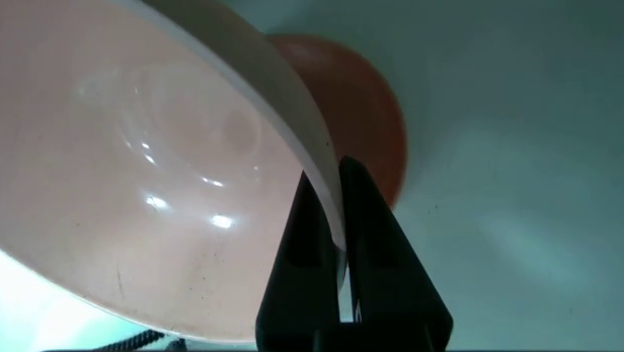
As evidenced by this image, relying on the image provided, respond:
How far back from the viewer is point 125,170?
0.510 ft

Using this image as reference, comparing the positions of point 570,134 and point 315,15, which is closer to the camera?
point 570,134

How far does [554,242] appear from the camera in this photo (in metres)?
0.14

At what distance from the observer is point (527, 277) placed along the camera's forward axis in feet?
0.45

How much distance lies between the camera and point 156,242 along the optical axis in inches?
6.34

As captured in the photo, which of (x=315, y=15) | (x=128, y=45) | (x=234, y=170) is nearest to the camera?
(x=128, y=45)

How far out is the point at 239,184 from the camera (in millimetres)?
154

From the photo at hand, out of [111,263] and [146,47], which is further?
[111,263]

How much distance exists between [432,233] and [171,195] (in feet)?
0.41

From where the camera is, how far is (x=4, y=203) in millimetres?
131

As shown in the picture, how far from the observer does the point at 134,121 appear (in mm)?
146

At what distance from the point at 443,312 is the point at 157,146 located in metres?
0.14

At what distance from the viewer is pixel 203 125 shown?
0.14 m

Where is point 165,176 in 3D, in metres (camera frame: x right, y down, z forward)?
(-0.070, 0.000, 0.159)

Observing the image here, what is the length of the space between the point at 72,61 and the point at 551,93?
0.21 meters

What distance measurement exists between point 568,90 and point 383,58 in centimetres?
9.1

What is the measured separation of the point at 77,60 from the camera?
124 mm

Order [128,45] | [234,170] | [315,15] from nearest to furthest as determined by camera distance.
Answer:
1. [128,45]
2. [234,170]
3. [315,15]

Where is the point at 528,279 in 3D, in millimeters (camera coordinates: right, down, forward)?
(90, 43, 136)

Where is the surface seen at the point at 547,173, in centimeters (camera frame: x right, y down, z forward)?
(10.5, -0.1, 14.7)

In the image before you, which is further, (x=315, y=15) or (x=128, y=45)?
(x=315, y=15)

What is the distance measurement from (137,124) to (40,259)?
0.228ft

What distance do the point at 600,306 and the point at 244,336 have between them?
5.61 inches
